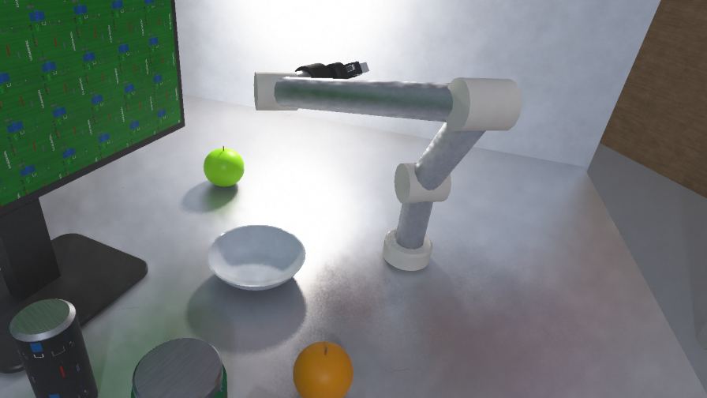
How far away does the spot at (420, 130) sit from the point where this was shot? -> Around 122.7 centimetres
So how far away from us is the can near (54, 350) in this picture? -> Around 43.2 centimetres
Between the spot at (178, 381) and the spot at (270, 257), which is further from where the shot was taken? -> The spot at (270, 257)
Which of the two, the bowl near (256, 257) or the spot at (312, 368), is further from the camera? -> The bowl near (256, 257)
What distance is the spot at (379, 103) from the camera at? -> Around 61.4 centimetres
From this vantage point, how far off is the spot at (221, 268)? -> Around 69.7 centimetres
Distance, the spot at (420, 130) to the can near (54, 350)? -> Around 97.1 centimetres
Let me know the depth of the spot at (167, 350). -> Around 42.0 centimetres
